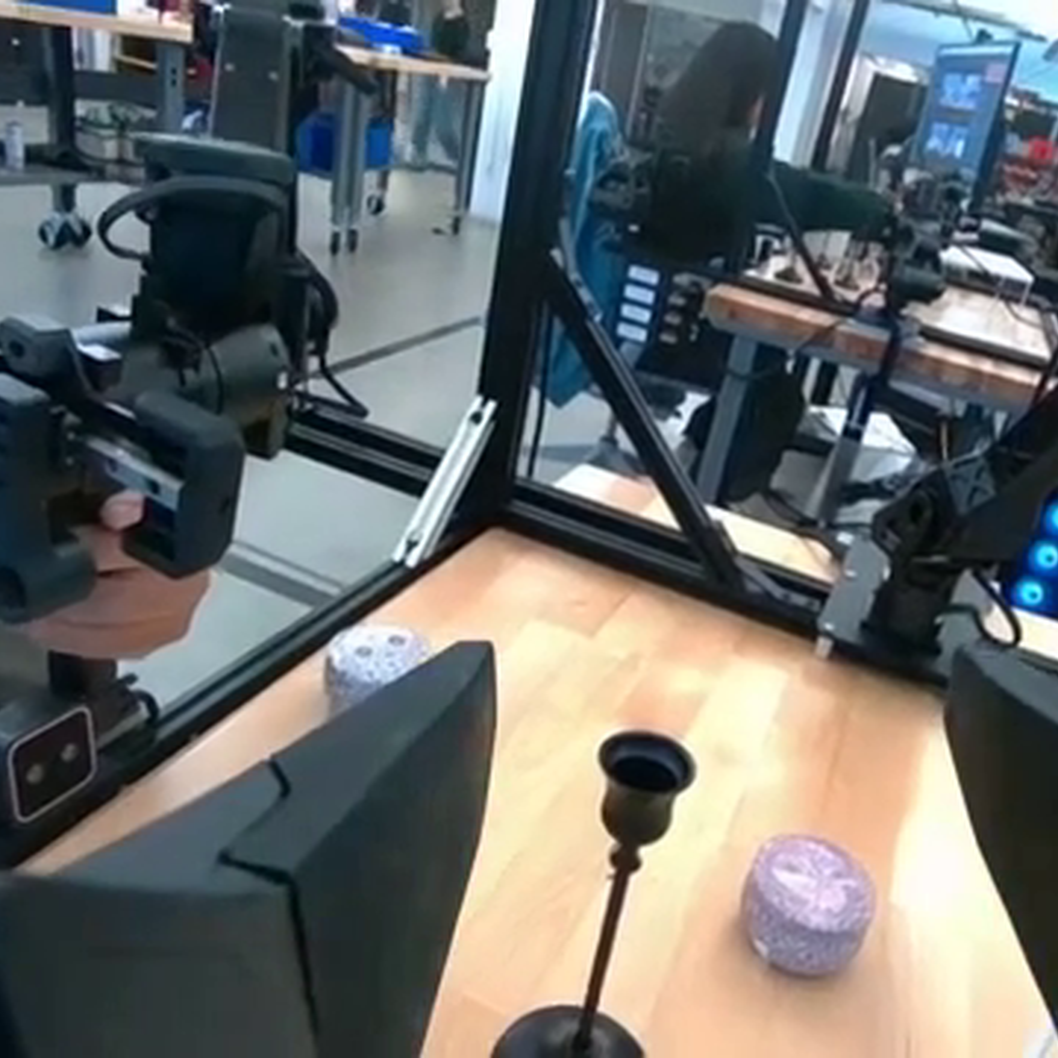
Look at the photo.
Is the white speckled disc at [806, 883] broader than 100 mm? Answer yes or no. no
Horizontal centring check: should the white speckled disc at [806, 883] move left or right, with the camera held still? left
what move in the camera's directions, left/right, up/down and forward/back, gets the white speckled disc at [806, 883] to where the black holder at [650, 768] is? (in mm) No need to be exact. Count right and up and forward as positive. (-76, 92, -141)
